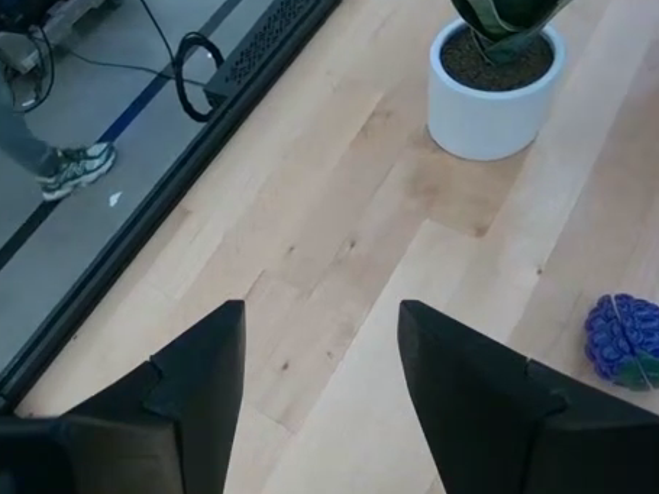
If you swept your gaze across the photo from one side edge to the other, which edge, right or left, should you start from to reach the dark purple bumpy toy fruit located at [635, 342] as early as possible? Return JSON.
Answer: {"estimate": "right"}
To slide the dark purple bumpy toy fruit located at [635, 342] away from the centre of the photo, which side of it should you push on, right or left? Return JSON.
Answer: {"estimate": "left"}
